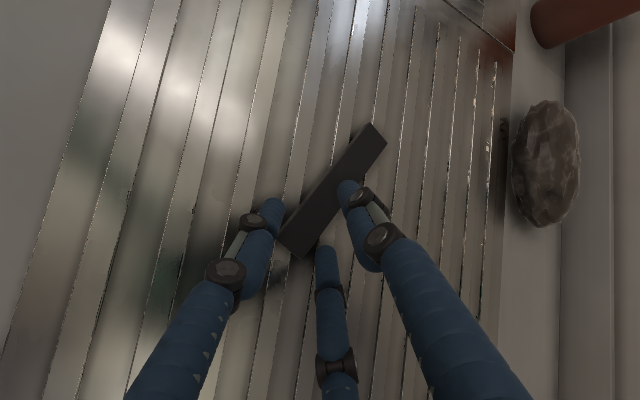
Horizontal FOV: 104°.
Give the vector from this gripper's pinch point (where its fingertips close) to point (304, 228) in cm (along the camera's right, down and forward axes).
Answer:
(-0.9, 0.2, 1.4)

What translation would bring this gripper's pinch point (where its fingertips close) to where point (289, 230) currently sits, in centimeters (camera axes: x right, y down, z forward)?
(-1.9, 0.3, 0.9)

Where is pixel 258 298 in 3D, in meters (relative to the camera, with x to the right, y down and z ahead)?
(-0.042, 0.068, 0.174)

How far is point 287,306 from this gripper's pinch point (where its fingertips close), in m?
0.07

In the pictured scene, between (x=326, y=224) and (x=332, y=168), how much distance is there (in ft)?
0.14

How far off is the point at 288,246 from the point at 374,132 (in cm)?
11.8

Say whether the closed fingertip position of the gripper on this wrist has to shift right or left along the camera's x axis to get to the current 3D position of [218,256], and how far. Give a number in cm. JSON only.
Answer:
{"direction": "left", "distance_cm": 6.4}

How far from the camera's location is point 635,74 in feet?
1.12

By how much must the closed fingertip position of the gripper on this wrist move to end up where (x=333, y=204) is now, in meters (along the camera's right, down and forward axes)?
(0.013, -0.014, 0.026)

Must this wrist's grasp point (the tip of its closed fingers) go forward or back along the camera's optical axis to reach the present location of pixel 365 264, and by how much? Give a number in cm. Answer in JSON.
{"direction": "back", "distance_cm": 7.0}

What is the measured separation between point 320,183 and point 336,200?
1.8cm

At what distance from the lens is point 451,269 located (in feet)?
0.85

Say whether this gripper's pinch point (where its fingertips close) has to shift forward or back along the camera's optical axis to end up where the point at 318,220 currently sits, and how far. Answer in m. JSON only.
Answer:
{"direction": "forward", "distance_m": 0.019}

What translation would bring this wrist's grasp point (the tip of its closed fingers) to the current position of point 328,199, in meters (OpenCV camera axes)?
(0.009, -0.018, 0.024)

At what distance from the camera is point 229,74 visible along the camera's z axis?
175mm

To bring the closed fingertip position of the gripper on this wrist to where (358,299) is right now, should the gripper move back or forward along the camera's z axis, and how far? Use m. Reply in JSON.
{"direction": "forward", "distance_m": 0.040}

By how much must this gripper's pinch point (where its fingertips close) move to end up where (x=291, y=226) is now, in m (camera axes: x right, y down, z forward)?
(-0.017, 0.001, 0.010)

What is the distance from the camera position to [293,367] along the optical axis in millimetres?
182

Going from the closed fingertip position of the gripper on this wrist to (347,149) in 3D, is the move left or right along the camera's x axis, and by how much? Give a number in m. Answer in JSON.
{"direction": "right", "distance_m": 0.024}

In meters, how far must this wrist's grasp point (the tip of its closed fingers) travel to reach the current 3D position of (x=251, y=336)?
0.09
